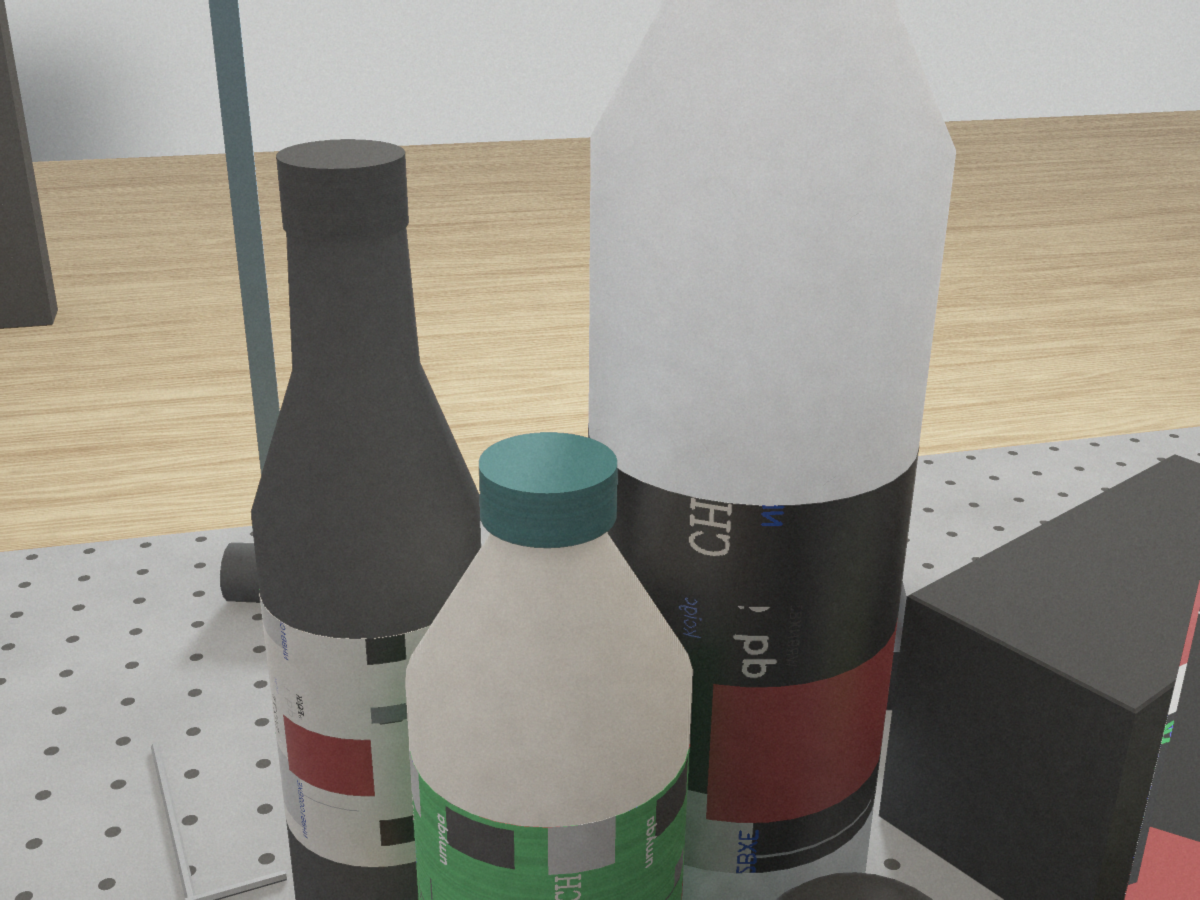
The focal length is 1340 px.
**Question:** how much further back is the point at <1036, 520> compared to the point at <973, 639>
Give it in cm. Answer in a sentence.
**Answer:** From the camera, the point at <1036, 520> is more distant than the point at <973, 639> by 24.4 centimeters.

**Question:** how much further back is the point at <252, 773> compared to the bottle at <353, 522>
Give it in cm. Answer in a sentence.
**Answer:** From the camera, the point at <252, 773> is more distant than the bottle at <353, 522> by 14.0 centimeters.

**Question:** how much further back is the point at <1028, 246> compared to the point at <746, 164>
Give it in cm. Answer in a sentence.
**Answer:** From the camera, the point at <1028, 246> is more distant than the point at <746, 164> by 345.3 centimeters.

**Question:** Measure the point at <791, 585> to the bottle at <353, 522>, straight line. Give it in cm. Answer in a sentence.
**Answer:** The distance separating the point at <791, 585> and the bottle at <353, 522> is roughly 10.9 centimeters.

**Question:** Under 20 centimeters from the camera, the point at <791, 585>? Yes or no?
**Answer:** No.

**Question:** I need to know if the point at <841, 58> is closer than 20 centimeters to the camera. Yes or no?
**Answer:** No.

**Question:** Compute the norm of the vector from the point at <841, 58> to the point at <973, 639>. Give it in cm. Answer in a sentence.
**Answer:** The estimated distance from the point at <973, 639> to the point at <841, 58> is 18.6 centimeters.

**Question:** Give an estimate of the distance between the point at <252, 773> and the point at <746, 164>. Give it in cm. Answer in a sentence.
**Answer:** In the real scene, the point at <252, 773> and the point at <746, 164> are separated by 29.3 centimeters, point to point.

